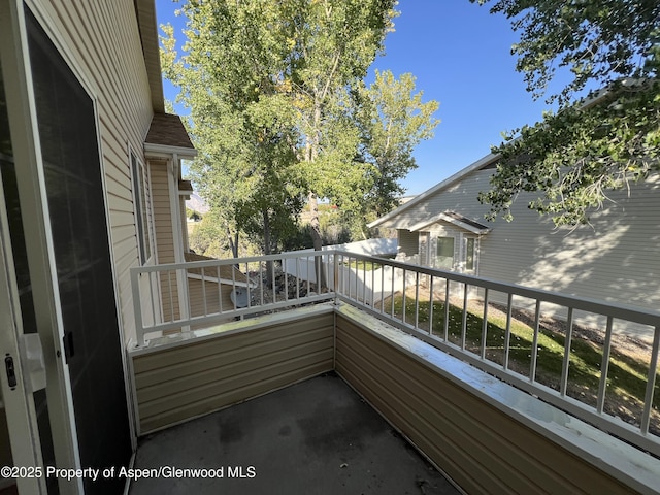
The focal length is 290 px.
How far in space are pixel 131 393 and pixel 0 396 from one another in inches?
68.8

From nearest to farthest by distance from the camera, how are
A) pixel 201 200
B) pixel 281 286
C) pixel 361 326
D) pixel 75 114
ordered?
1. pixel 75 114
2. pixel 361 326
3. pixel 281 286
4. pixel 201 200

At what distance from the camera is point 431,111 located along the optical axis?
1609 cm

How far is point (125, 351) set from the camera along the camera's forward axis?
82.8 inches

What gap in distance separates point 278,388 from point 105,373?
66.3 inches

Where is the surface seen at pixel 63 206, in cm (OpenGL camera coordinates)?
(-102, 16, -111)

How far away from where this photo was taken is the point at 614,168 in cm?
523

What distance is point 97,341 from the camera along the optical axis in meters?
1.43

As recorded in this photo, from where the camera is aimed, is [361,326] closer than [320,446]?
No

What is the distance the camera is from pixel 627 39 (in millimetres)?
4168

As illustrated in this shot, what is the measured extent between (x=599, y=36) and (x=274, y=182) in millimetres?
8412

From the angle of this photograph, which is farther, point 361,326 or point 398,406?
point 361,326

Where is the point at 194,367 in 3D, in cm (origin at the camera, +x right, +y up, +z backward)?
(-116, -103, -247)

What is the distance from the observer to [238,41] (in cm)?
825

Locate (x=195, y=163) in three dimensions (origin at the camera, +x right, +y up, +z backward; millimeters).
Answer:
(-7153, 4467, -15398)

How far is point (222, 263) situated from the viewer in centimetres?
260

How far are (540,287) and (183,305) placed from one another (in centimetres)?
830

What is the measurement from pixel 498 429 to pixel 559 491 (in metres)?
0.32

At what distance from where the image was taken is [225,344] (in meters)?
2.60

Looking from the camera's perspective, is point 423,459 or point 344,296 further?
point 344,296

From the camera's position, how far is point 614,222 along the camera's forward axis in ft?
20.9

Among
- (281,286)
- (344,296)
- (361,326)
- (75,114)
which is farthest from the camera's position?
(281,286)

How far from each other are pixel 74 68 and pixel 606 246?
29.7ft
